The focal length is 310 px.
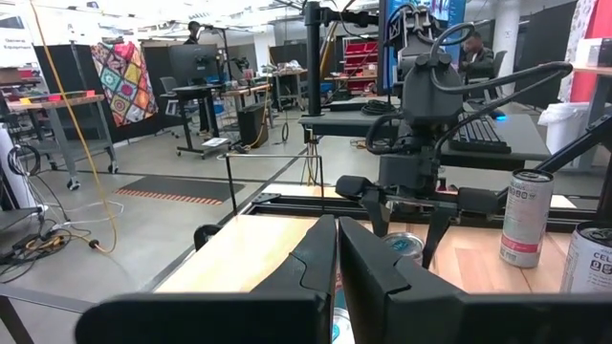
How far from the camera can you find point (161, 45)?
5.339 metres

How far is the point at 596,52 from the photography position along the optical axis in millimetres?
2331

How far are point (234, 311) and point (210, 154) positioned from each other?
455.6 cm

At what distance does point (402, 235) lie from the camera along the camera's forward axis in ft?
1.270

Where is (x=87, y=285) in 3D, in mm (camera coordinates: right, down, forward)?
(-1364, 681, 1887)

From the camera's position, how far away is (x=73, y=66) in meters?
4.566

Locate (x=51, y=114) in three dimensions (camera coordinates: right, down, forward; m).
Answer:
(-2.788, -0.657, 3.313)

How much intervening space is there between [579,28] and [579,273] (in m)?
4.684

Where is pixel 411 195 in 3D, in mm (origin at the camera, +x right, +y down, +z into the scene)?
(125, 25, 377)

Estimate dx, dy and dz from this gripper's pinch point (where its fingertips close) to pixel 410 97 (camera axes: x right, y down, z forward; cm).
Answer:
(9.9, -10.1, 22.1)

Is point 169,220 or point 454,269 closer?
point 454,269

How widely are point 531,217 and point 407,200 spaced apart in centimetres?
24.4

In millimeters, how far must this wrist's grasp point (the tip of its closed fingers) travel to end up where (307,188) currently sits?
768

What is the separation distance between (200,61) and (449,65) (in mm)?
4293

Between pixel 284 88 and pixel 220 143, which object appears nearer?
pixel 220 143

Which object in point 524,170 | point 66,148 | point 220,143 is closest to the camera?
point 524,170

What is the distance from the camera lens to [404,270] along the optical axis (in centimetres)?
6.6

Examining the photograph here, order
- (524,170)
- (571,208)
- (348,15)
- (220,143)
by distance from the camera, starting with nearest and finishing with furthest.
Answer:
1. (524,170)
2. (571,208)
3. (348,15)
4. (220,143)

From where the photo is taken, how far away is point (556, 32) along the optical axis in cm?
411.7

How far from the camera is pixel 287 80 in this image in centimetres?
567.9

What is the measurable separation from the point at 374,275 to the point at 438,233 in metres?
0.324

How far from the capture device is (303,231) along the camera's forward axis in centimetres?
58.8

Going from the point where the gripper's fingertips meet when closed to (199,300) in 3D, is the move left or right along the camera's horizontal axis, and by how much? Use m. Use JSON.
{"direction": "left", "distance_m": 0.022}

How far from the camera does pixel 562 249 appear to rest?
1.782 ft

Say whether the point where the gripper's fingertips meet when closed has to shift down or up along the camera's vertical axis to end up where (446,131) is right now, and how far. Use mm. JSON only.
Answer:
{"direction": "up", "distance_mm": 70}

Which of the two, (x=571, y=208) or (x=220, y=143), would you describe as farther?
(x=220, y=143)

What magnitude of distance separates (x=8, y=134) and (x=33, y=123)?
1580 millimetres
